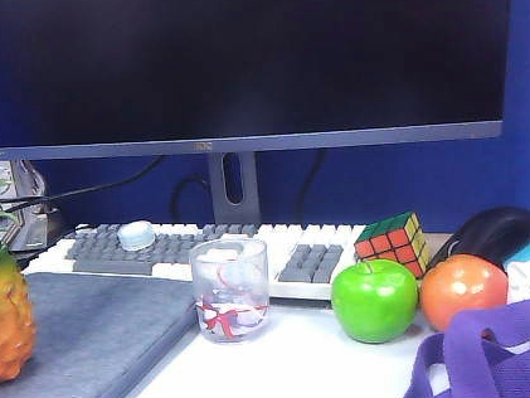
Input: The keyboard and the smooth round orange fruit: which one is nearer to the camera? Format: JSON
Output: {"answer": "smooth round orange fruit"}
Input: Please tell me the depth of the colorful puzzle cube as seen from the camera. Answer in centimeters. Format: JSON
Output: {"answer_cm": 60.4}
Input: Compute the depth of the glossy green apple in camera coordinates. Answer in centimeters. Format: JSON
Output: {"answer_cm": 52.1}
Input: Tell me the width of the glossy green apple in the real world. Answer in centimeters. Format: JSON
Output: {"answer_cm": 7.7}
